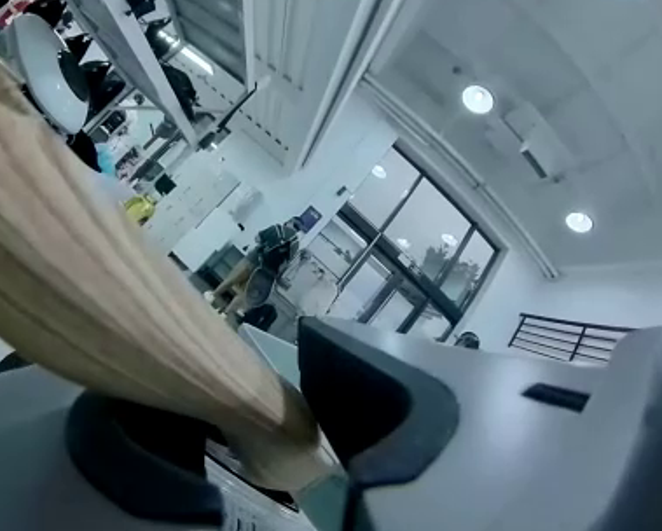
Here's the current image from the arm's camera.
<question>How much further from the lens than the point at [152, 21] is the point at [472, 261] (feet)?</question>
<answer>16.6 feet</answer>
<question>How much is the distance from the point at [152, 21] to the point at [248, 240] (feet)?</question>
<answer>11.5 feet</answer>
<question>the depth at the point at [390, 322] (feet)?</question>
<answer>17.2 feet</answer>
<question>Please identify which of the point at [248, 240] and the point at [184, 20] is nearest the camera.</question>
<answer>the point at [184, 20]</answer>
